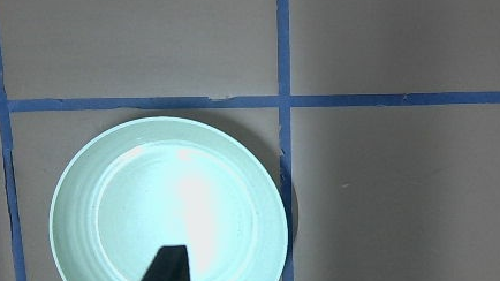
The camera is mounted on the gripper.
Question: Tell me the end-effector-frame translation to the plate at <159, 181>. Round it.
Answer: 0.15 metres left, 0.07 metres down, 0.29 metres forward.

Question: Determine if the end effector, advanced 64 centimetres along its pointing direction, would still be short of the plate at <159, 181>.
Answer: No.

